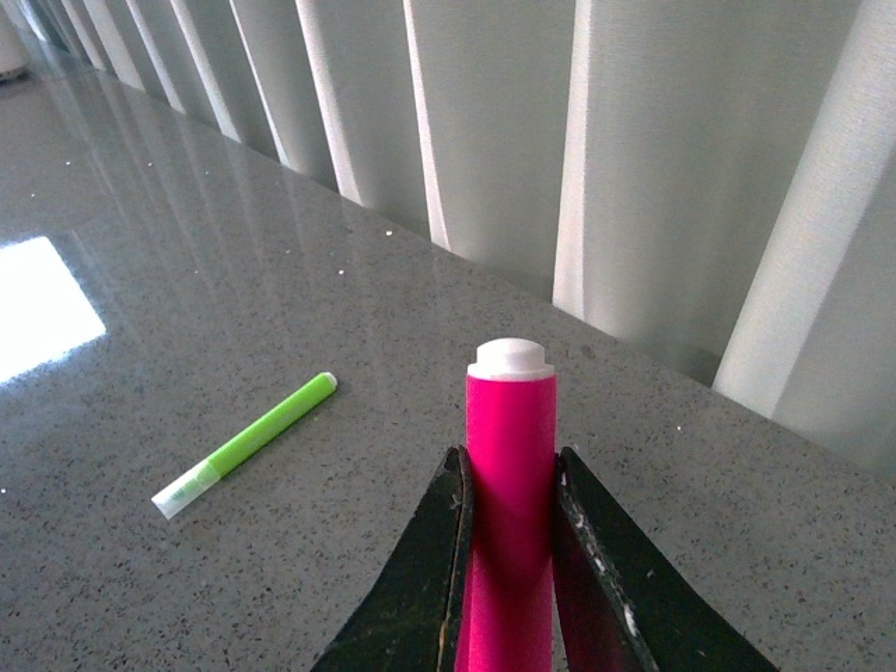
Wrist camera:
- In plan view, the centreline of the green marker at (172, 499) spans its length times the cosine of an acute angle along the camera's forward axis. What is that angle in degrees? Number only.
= 47
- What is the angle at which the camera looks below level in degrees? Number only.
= 40
